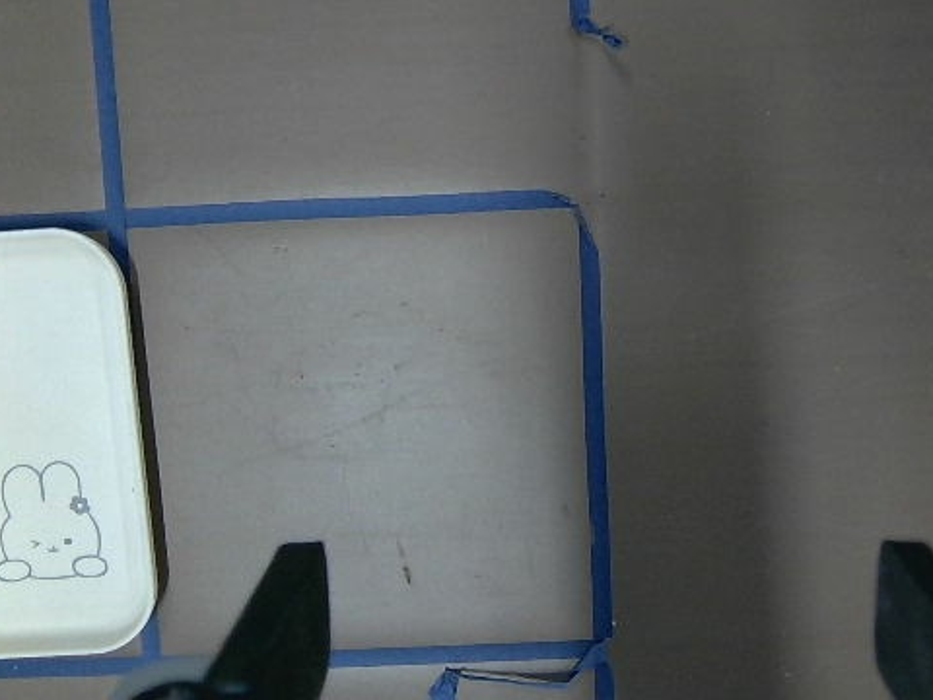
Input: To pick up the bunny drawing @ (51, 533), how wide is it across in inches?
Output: 1.8 inches or so.
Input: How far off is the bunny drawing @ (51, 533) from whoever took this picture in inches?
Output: Looks like 18.6 inches.
